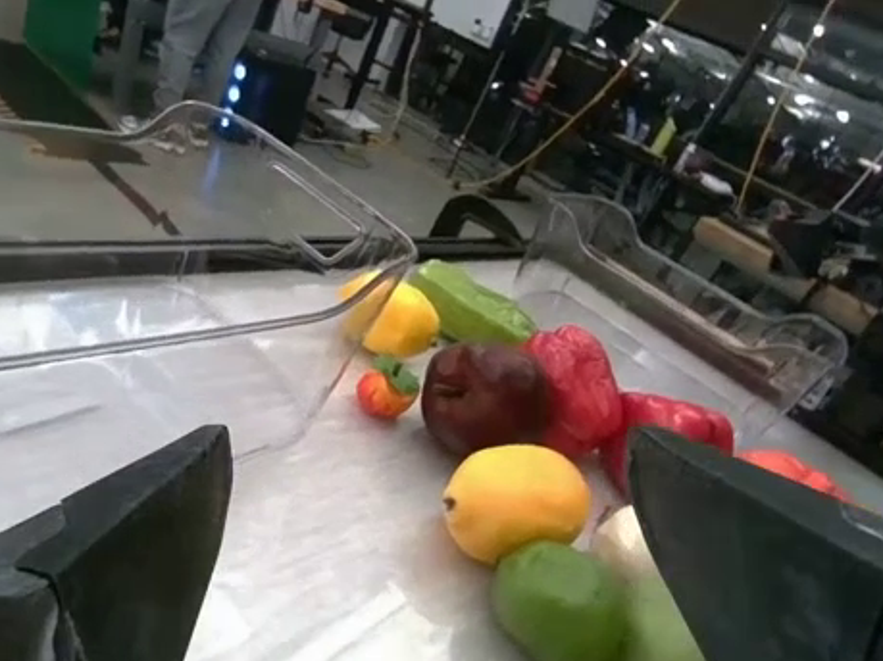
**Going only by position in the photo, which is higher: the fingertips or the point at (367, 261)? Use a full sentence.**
The point at (367, 261) is higher in the photo.

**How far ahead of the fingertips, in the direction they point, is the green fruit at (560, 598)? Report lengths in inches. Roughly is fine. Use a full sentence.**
Projected onto the approach axis, the distance from the fingertips to the green fruit at (560, 598) comes to 4 inches.

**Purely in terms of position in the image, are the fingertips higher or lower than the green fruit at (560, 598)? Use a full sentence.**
In the image, the fingertips appear higher than the green fruit at (560, 598).

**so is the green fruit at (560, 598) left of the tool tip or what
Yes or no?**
No

